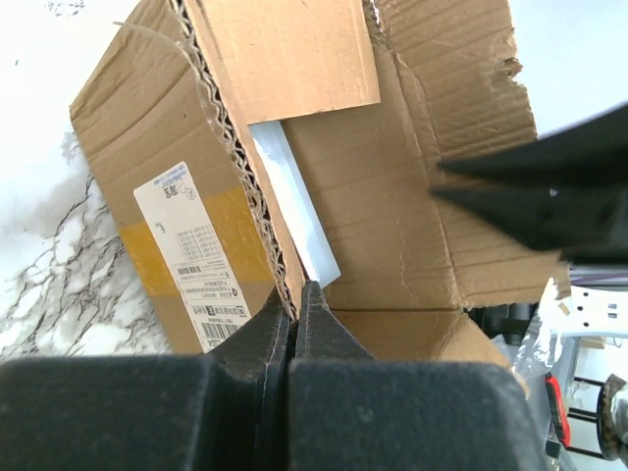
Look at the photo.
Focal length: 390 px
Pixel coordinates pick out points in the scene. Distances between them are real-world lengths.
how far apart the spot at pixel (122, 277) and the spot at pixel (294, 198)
Approx. 15.3 centimeters.
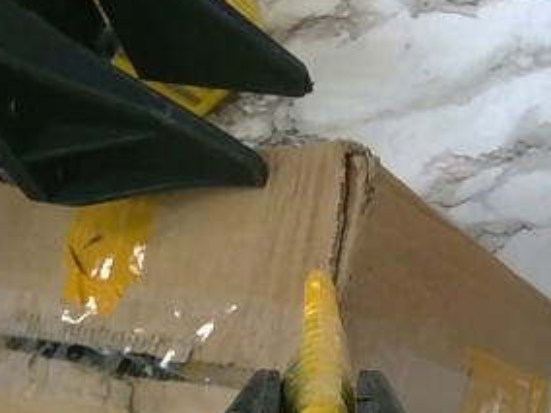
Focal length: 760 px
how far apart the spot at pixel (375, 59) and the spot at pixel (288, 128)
Approx. 7.6 centimeters.
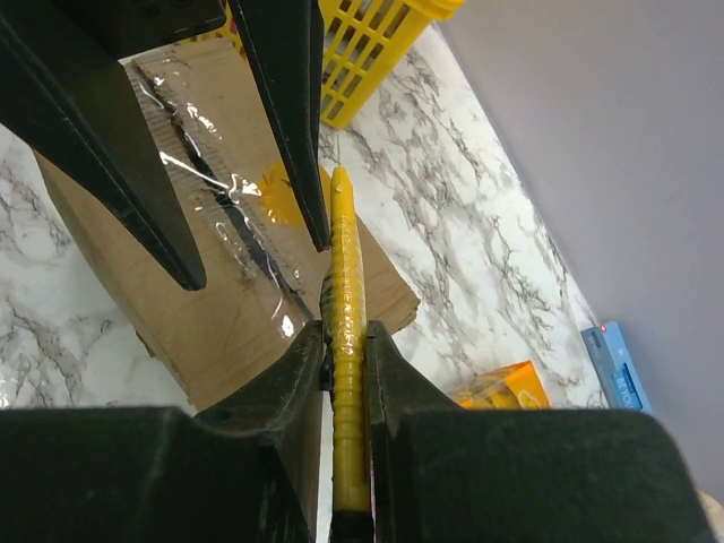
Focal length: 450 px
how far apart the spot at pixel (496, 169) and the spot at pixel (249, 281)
Approx. 50.3 centimeters.
